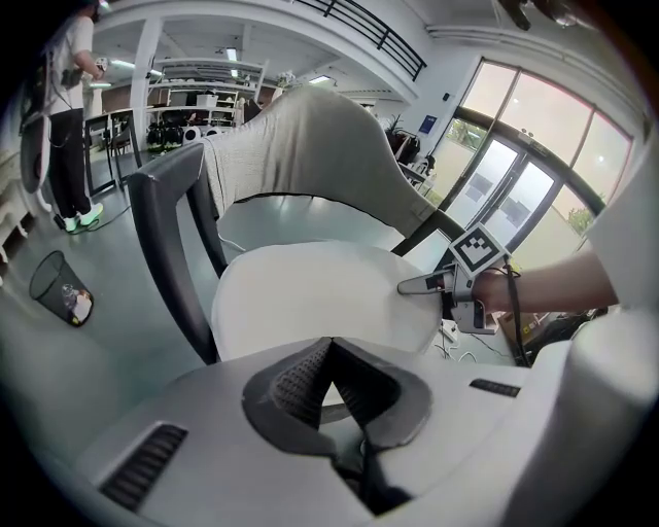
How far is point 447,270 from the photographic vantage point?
0.737 feet

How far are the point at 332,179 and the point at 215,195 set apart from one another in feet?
0.926

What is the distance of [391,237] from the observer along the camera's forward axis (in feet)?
5.422

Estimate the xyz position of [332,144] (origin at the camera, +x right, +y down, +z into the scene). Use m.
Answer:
(0.007, -0.281, 0.316)

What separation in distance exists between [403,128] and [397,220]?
158.79 inches

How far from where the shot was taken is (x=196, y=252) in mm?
681

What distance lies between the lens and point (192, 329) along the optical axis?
11.8cm

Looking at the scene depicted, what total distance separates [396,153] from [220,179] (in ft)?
12.322

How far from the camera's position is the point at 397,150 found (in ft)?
8.930

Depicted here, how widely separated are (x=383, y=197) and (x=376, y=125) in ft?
0.638

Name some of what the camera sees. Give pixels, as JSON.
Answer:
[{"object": "cushion", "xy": [308, 297]}]

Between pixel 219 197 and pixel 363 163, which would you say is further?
pixel 363 163

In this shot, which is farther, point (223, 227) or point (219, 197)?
point (223, 227)

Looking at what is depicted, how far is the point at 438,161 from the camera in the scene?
256.2cm

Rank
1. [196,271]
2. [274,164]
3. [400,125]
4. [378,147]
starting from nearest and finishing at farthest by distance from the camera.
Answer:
[274,164], [378,147], [196,271], [400,125]

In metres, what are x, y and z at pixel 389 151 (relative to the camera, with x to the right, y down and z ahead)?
(0.159, -0.292, 0.341)

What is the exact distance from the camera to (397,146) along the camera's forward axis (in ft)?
8.810

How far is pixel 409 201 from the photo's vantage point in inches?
14.14
